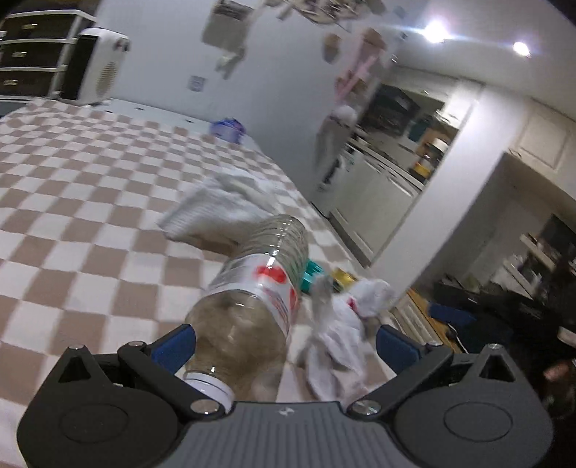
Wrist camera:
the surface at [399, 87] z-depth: 97 inches
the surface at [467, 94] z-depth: 66 inches
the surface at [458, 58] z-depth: 60 inches
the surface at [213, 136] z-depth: 28 inches
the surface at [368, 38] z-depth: 34 inches
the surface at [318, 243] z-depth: 18 inches
